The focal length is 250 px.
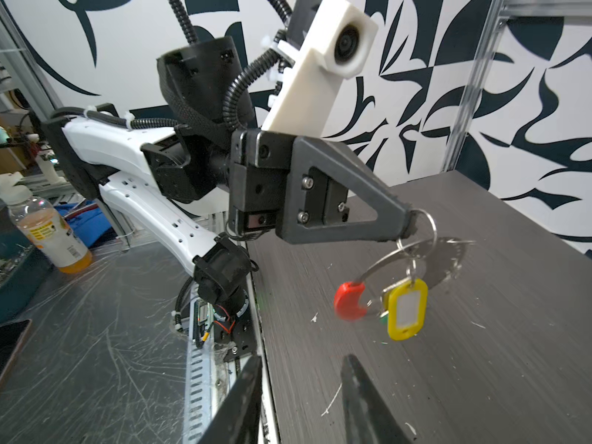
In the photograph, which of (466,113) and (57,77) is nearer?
(57,77)

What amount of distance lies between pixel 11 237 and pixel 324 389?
801mm

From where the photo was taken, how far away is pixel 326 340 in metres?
0.436

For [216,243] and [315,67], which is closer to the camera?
[315,67]

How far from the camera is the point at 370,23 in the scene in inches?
5.75

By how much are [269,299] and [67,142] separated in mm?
400

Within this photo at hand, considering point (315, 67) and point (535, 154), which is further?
point (535, 154)

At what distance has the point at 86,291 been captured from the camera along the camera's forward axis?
1.820 ft

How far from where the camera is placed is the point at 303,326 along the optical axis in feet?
1.503

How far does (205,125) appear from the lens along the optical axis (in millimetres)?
204

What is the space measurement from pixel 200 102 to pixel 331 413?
0.404 meters

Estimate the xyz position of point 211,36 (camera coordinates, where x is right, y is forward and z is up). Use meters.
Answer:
(-0.164, 0.500, 0.343)

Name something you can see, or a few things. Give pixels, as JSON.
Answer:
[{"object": "yellow key", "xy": [407, 309]}, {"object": "green key", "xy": [383, 319]}]

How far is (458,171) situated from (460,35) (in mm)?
373

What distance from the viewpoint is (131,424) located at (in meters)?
0.367

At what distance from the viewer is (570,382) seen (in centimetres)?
35.9

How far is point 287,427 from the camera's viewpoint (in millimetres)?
351

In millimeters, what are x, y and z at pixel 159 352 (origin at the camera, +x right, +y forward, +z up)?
(-238, 443, -214)
